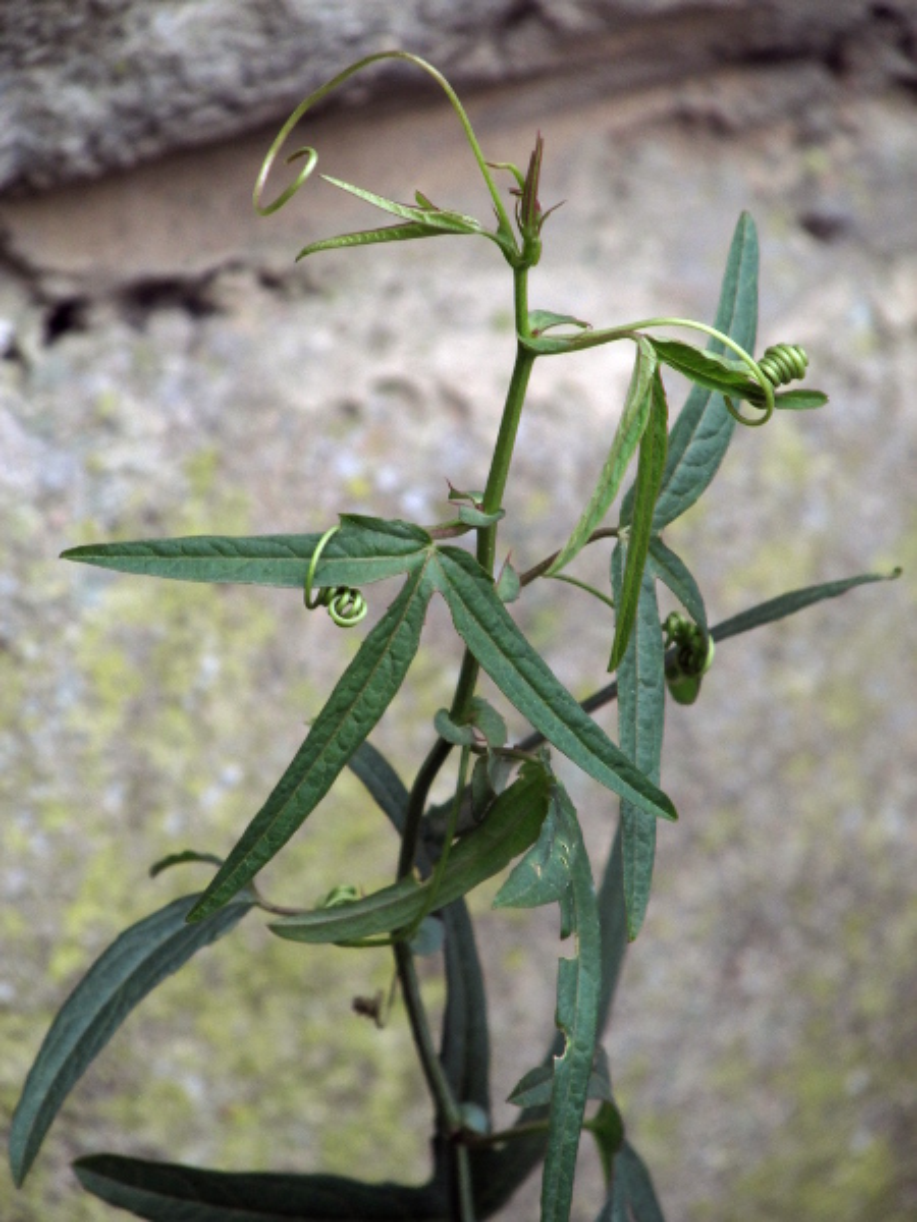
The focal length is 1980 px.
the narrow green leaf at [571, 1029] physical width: 0.7 cm.
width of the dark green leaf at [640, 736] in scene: 0.7 cm.
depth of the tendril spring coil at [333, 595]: 32.8 cm.
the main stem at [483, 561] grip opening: 0.3 cm.
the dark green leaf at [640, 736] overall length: 7.0 cm.
